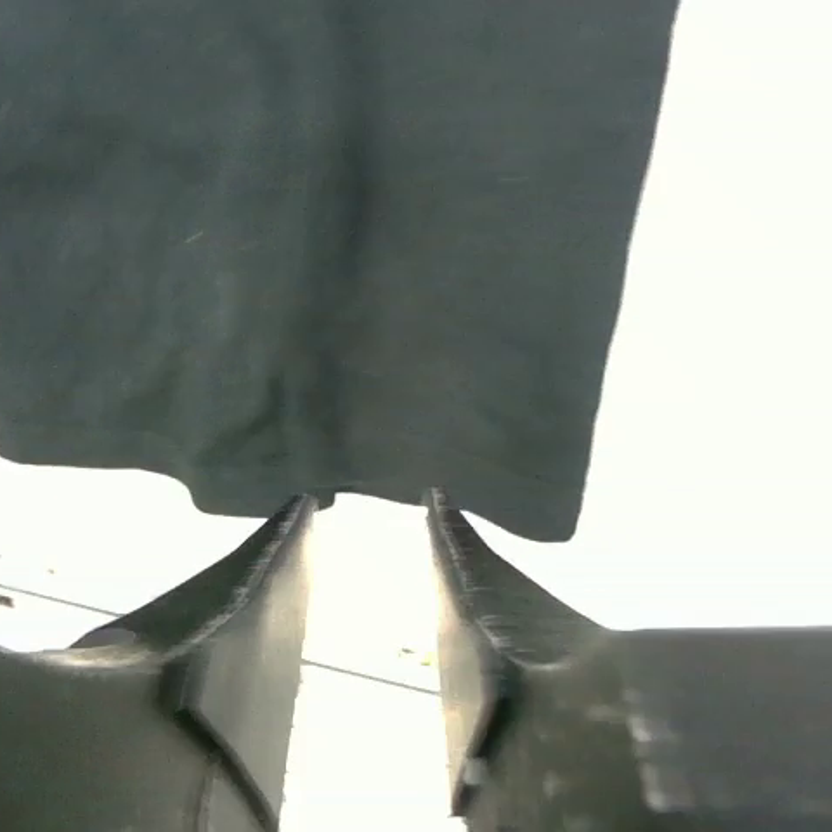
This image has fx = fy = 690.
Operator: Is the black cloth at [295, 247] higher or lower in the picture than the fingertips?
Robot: higher
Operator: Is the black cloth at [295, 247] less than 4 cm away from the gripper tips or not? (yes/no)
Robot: no
